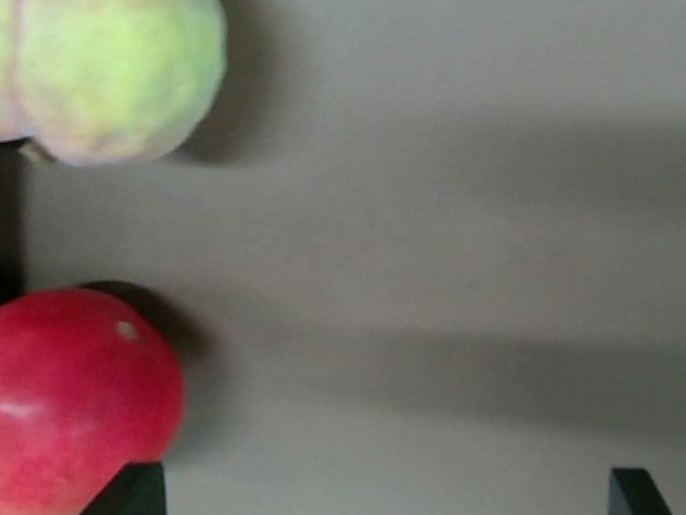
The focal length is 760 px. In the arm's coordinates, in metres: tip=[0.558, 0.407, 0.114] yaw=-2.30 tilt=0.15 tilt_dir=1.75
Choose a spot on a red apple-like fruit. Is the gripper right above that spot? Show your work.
Red apple-like fruit: at (59, 393)
Spot straight below the gripper: (440, 298)
Gap right in the image ~ -0.115 m
Gap up in the image ~ -0.013 m
Image right, in the arm's axes = (cos(yaw), sin(yaw)) = (cos(-2.30), sin(-2.30)) = (-0.666, -0.746)
Image up, in the arm's axes = (-sin(yaw), cos(yaw)) = (0.746, -0.666)
Move = gap right * image right + gap up * image up = -0.115 * (-0.666, -0.746) + (-0.013) * (0.746, -0.666) = (0.067, 0.094) m
Goal = tip + move = (0.558, 0.407) + (0.067, 0.094) = (0.625, 0.501) m
Distance to move = sqrt(0.067**2 + 0.094**2) = 0.115 m
Lined up (within 0.02 m)? 0.115 >= 0.02, so no
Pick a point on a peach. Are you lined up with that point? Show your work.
Peach: at (73, 32)
Spot straight below the gripper: (440, 298)
Gap right in the image ~ -0.087 m
Gap up in the image ~ 0.096 m
Image right, in the arm's axes = (cos(yaw), sin(yaw)) = (cos(-2.30), sin(-2.30)) = (-0.666, -0.746)
Image up, in the arm's axes = (-sin(yaw), cos(yaw)) = (0.746, -0.666)
Move = gap right * image right + gap up * image up = -0.087 * (-0.666, -0.746) + 0.096 * (0.746, -0.666) = (0.130, 0.001) m
Goal = tip + move = (0.558, 0.407) + (0.130, 0.001) = (0.688, 0.408) m
Distance to move = sqrt(0.130**2 + 0.001**2) = 0.130 m
Lined up (within 0.02 m)? 0.130 >= 0.02, so no
